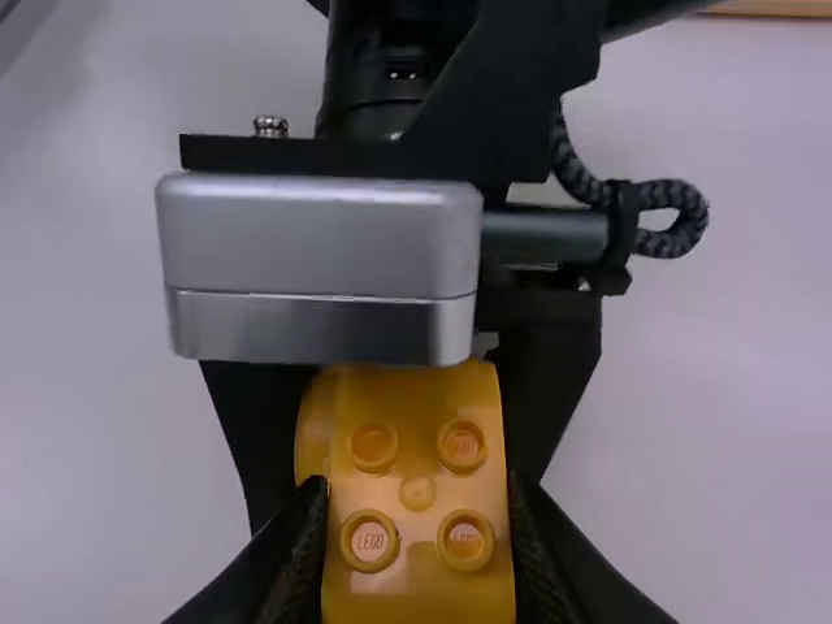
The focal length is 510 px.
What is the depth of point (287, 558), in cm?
6.8
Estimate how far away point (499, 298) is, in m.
0.117
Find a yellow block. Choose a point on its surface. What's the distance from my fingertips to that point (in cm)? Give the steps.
Where the fingertips would meet: at (421, 504), depth ~ 9.5 cm
Yellow block: at (406, 441), depth ~ 9.3 cm
Forward = object depth - fingertip depth = 9.3 - 9.5 = -0.2 cm
Right of the fingertips ~ -0.3 cm
Down from the fingertips ~ -1.2 cm
Total distance = sqrt(forward**2 + right**2 + down**2) = sqrt((-0.2)**2 + (-0.3)**2 + (-1.2)**2) = 1.3 cm
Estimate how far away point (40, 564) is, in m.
0.154
